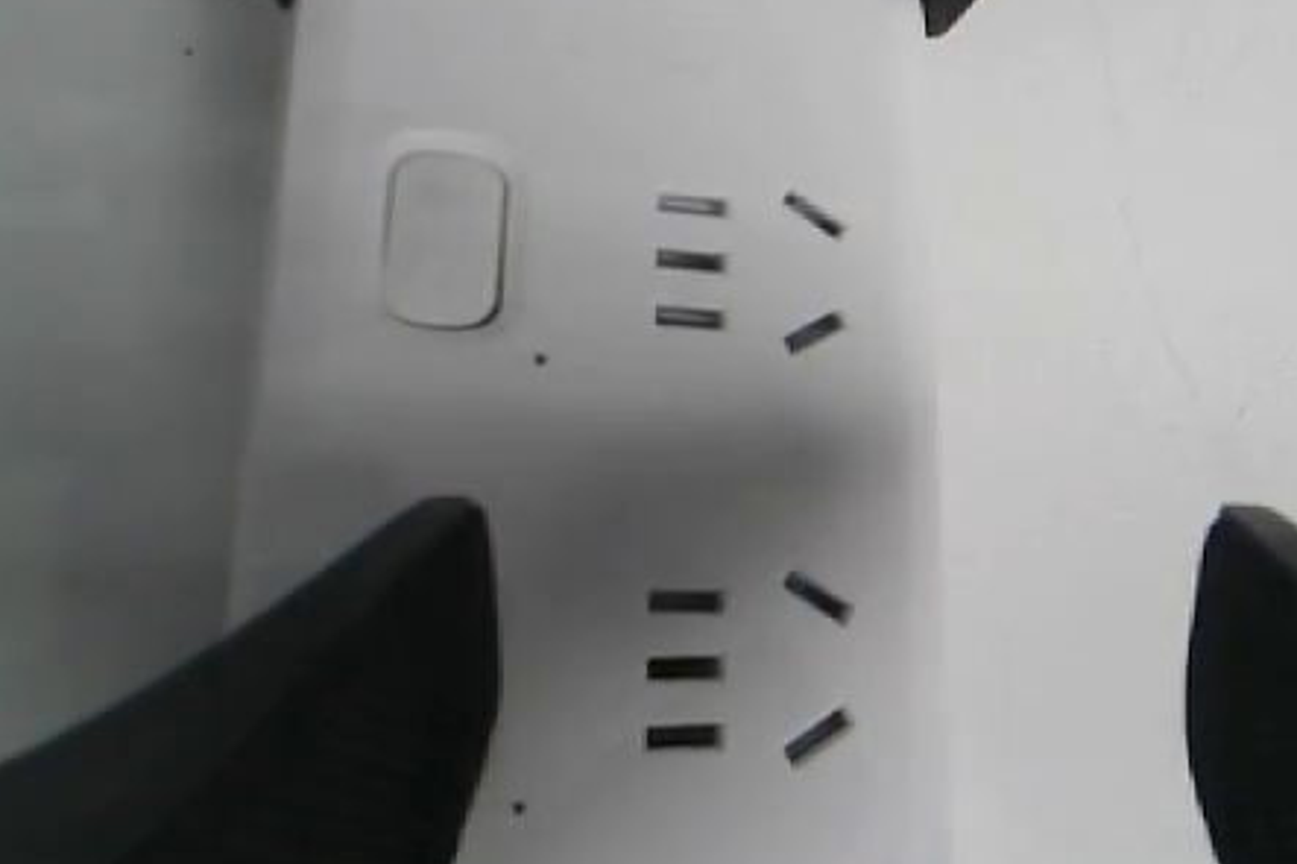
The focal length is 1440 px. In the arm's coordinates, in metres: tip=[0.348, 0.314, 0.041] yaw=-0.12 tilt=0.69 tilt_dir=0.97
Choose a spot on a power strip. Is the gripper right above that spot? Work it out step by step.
Power strip: pixel (592, 262)
Where the gripper would land: (739, 671)
Offset right in the image ≈ -0.017 m
Offset up in the image ≈ 0.040 m
Image right, in the arm's axes = (cos(yaw), sin(yaw)) = (cos(-0.12), sin(-0.12)) = (0.993, -0.120)
Image up, in the arm's axes = (-sin(yaw), cos(yaw)) = (0.120, 0.993)
Move = offset right * image right + offset up * image up = -0.017 * (0.993, -0.120) + 0.040 * (0.120, 0.993) = (-0.012, 0.042) m
New position = tip + move = (0.348, 0.314) + (-0.012, 0.042) = (0.336, 0.356) m
Distance to move = sqrt((-0.012)^2 + 0.042^2) = 0.044 m
Lined up (within 0.02 m)? 0.044 >= 0.02, so no
